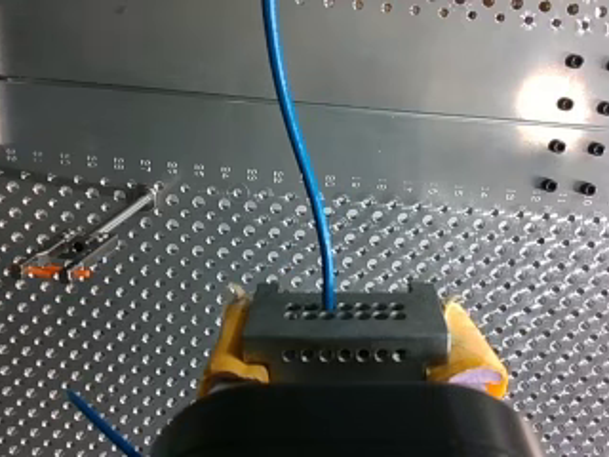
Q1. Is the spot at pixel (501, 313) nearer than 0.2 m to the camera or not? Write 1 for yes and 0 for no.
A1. 0

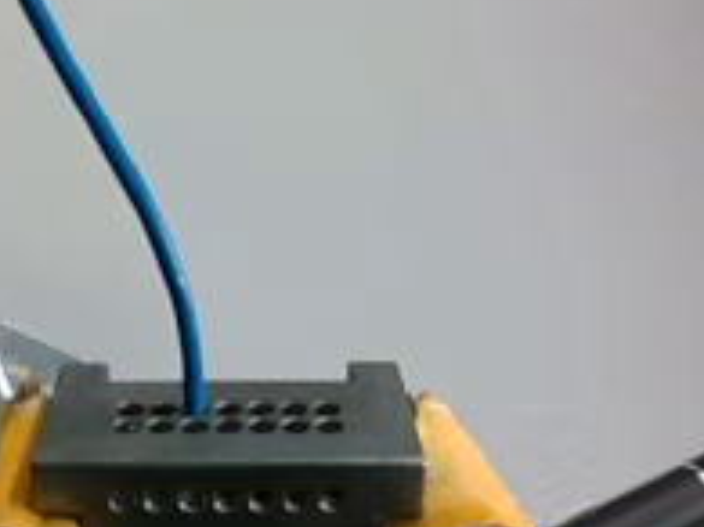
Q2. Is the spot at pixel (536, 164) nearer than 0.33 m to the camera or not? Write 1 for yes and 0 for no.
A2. 0

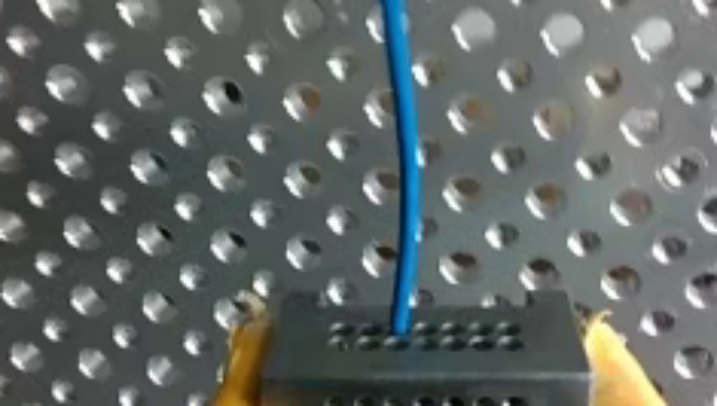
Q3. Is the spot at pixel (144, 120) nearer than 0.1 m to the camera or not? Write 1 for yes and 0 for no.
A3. 0

